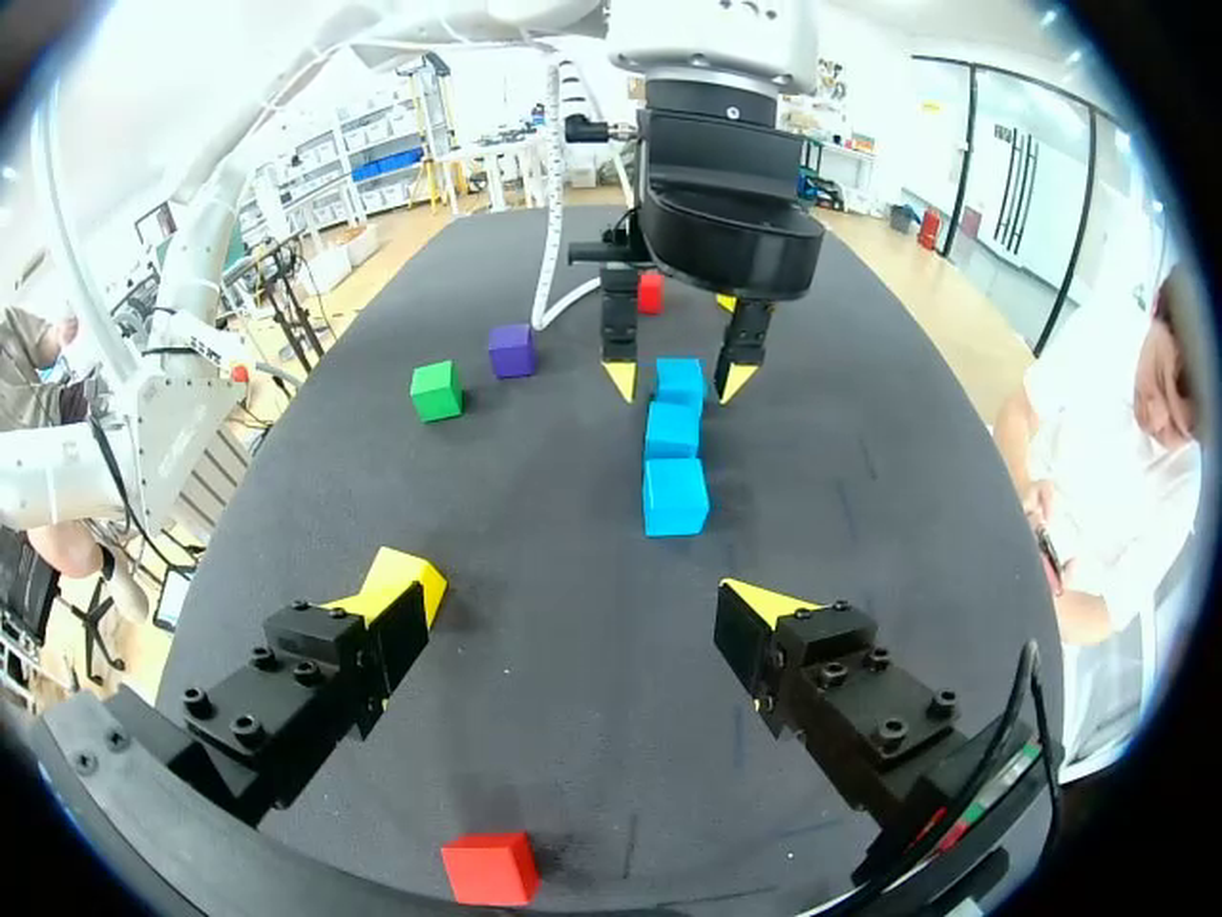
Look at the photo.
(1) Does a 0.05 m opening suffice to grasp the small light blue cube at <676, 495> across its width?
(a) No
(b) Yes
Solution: b
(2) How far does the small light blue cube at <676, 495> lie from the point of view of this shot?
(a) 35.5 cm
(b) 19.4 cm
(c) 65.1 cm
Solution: b
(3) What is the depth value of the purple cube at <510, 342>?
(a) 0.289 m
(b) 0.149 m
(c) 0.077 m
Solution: a
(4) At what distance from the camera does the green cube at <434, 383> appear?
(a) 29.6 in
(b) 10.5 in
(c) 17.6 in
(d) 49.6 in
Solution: b
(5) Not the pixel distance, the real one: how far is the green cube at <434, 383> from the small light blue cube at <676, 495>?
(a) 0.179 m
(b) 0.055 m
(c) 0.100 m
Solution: a
